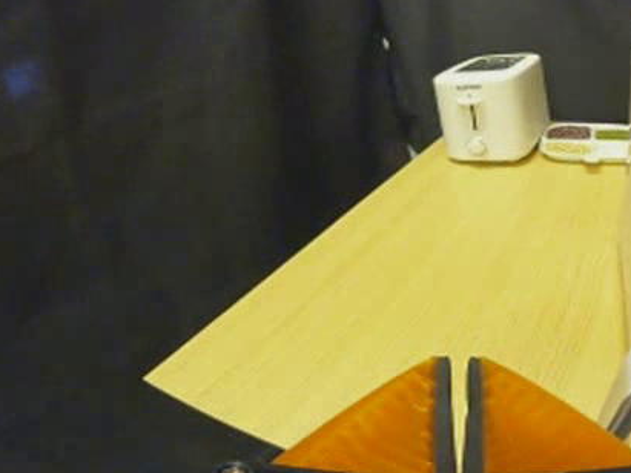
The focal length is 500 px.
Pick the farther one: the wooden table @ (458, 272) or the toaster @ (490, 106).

toaster

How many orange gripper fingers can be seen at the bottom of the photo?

Two fingers

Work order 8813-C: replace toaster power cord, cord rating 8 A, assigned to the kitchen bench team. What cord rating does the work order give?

8 A

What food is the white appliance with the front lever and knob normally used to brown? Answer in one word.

Bread

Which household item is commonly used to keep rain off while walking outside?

An umbrella

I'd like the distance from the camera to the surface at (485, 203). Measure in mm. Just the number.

569

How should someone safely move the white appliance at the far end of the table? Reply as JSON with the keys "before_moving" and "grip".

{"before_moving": "make sure it is unplugged and cool", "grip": "hold both sides of the body, not the lever"}

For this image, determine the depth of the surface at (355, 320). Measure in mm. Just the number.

441

